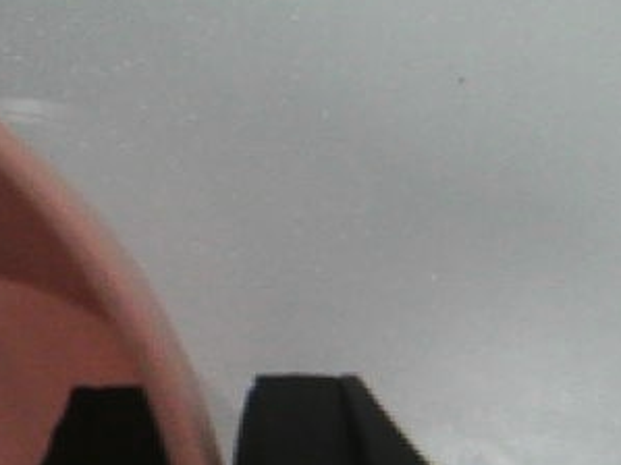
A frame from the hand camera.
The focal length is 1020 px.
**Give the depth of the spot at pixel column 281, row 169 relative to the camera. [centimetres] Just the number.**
17.7

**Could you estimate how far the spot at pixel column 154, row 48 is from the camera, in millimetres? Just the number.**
176

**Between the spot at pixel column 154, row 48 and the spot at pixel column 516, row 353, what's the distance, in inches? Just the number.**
3.2

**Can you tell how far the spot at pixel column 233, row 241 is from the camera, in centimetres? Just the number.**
17.7

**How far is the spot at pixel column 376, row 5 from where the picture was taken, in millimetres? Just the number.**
177

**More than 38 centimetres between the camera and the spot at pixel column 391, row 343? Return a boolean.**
False

